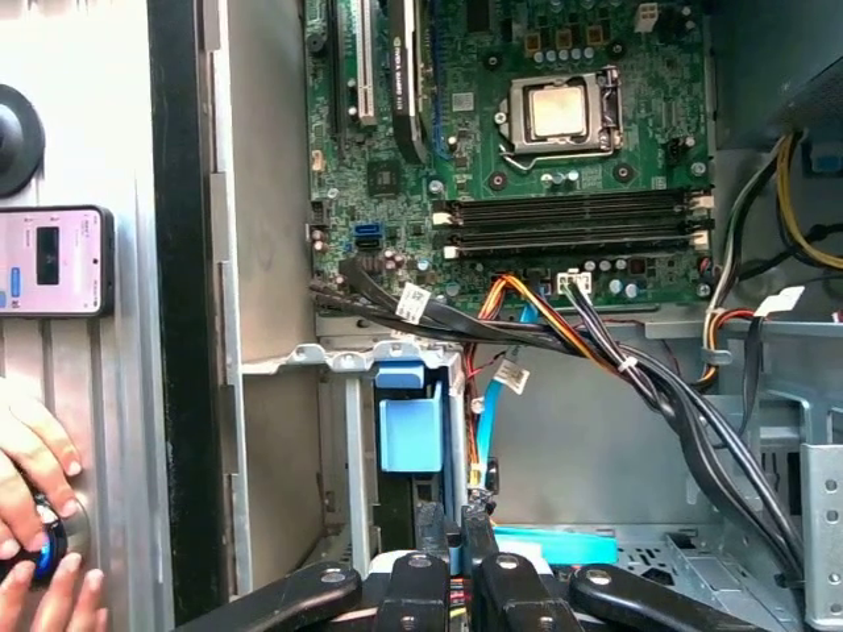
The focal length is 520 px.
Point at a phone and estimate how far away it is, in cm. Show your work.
Location: (53, 258)
Edge pixels: (57, 207), (57, 317)
Size in the image = 317 - 207 = 110 px
Actual size ≈ 7.9 cm
Depth = focal length × actual size / size in the image = 520 × 7.9 / 110 = 37.3 cm
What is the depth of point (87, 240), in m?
0.36
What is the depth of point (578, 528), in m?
0.34
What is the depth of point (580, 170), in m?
0.32
